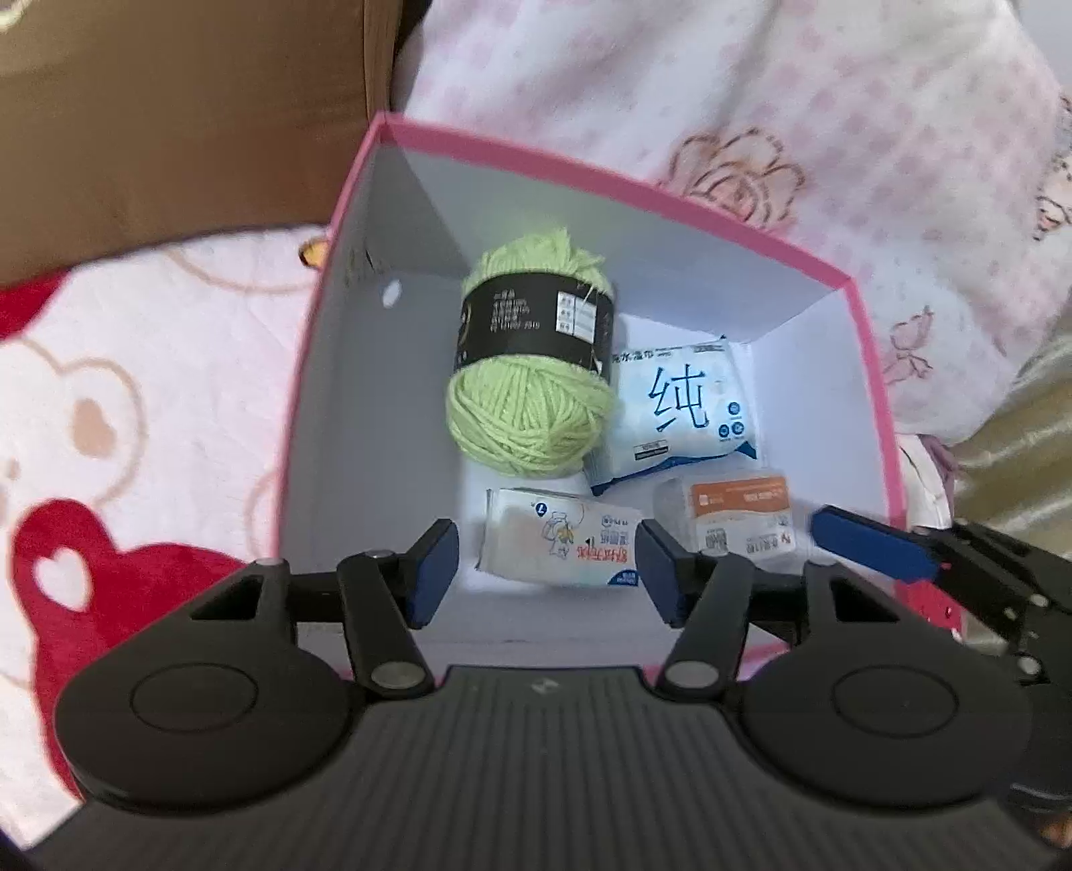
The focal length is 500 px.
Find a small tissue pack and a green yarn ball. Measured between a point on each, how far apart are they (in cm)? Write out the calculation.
Small tissue pack: at (563, 543), depth ≈ 23.5 cm
Green yarn ball: at (530, 376), depth ≈ 20.2 cm
Difference across the image ≈ 7.9 cm
Depth difference = 23.5 - 20.2 = 3.3 cm
Total distance = √(difference across the image² + depth difference²) = √(7.9² + 3.3²) = 8.6 cm
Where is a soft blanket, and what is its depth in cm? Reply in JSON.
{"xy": [135, 376], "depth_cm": 19.5}
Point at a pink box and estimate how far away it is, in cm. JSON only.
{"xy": [865, 349], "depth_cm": 25.1}
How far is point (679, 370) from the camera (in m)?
0.286
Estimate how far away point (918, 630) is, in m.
0.056
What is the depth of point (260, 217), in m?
0.233
